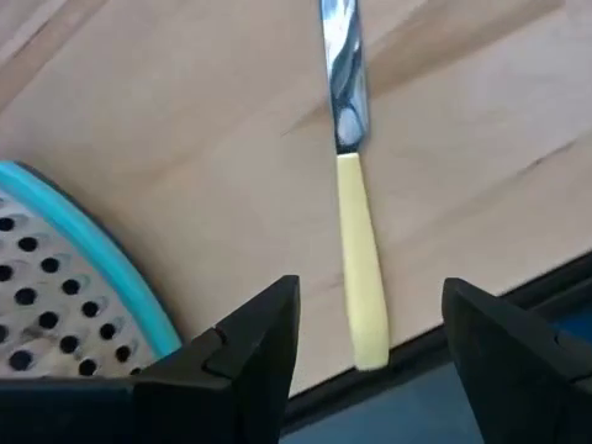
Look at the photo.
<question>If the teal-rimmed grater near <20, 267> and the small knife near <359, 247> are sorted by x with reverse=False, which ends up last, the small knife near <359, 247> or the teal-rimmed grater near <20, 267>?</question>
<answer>the small knife</answer>
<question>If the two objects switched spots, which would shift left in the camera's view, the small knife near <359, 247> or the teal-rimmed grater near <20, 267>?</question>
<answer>the small knife</answer>
